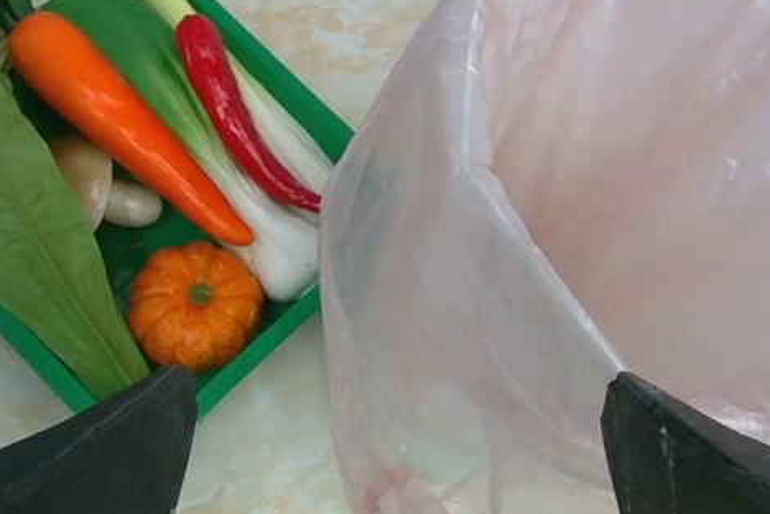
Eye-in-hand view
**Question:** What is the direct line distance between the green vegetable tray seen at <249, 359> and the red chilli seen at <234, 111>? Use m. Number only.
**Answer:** 0.156

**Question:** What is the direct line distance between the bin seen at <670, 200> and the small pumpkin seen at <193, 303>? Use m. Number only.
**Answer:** 0.268

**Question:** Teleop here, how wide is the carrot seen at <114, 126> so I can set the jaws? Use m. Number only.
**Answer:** 0.035

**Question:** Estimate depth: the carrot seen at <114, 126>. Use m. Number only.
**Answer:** 0.398

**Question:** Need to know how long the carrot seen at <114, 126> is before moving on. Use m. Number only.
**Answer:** 0.172

